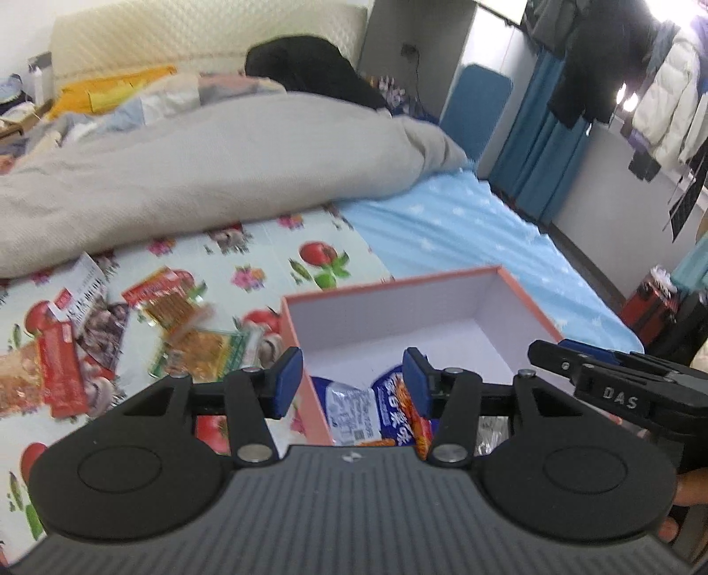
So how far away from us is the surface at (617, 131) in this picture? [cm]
146.6
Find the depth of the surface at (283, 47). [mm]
957
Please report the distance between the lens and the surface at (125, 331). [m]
0.387
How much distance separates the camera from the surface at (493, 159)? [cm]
226.8
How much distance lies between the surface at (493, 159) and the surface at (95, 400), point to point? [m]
2.639
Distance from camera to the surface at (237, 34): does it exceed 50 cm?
yes
